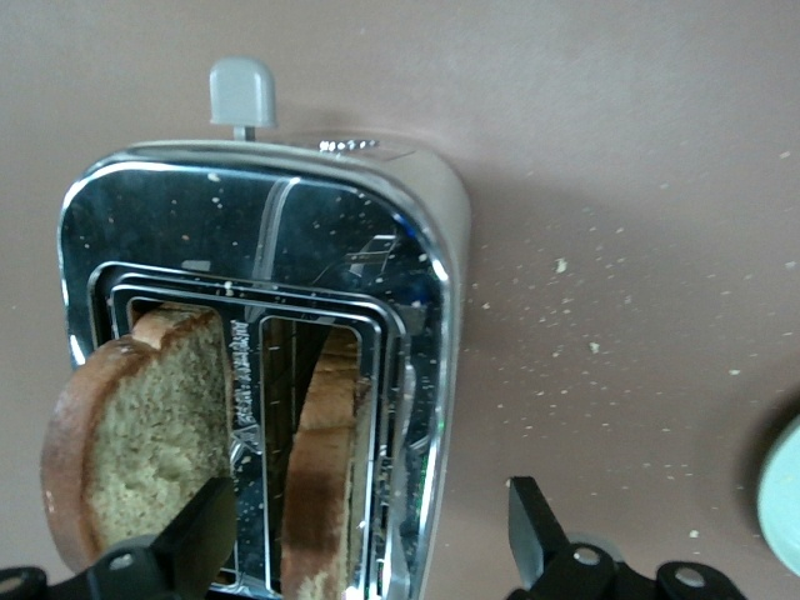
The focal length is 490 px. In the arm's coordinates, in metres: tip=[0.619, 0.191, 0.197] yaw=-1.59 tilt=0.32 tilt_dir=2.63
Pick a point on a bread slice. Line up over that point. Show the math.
Bread slice: pixel (138, 436)
Going straight down, the gripper lands at: (384, 451)
Gap right in the image: about -0.082 m
Gap up in the image: about 0.015 m
Image right, in the arm's axes = (cos(yaw), sin(yaw)) = (cos(-1.59), sin(-1.59)) = (-0.019, -1.000)
Image up, in the arm's axes = (-sin(yaw), cos(yaw)) = (1.000, -0.019)
Move = gap right * image right + gap up * image up = -0.082 * (-0.019, -1.000) + 0.015 * (1.000, -0.019) = (0.017, 0.082) m
New position = tip + move = (0.619, 0.191) + (0.017, 0.082) = (0.636, 0.273) m
Length of the move = sqrt(0.017^2 + 0.082^2) = 0.084 m
Lined up before the move (within 0.02 m)? 0.084 >= 0.02, so no
